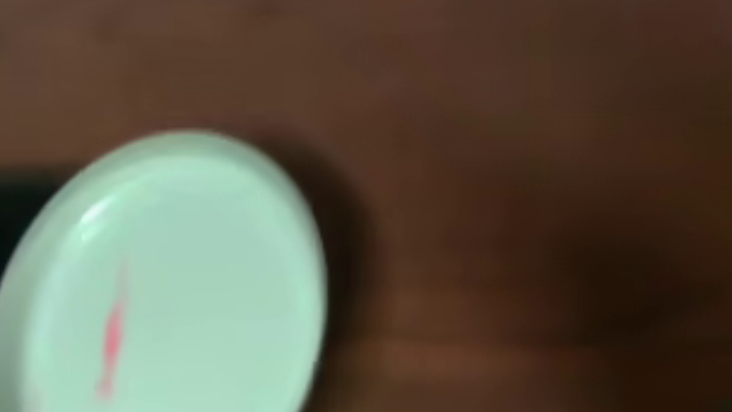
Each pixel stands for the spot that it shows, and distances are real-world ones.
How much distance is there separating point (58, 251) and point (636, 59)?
0.322m

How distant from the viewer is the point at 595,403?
346 mm

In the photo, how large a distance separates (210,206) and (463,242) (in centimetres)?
12.7

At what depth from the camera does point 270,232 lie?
368mm

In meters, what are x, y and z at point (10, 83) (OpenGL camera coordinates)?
(-0.237, 0.082, -0.501)

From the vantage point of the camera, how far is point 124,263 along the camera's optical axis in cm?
38.9

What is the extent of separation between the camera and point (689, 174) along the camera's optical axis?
0.392m

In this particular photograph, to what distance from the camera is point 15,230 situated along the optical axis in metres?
0.425

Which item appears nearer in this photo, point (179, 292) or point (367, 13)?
point (179, 292)

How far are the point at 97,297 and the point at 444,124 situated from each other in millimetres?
204

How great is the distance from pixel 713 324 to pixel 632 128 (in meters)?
0.107

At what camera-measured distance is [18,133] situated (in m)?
0.478

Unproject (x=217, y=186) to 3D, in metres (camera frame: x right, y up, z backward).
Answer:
(-0.074, 0.010, -0.385)

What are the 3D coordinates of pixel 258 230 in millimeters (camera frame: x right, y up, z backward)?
(-52, -11, -372)

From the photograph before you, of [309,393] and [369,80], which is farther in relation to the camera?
[369,80]

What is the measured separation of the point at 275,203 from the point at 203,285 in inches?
2.14

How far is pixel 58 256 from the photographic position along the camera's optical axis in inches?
15.42

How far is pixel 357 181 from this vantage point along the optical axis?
420 millimetres

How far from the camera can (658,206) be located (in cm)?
38.5

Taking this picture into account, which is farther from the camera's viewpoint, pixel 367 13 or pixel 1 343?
pixel 367 13

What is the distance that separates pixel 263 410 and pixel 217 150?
0.419ft
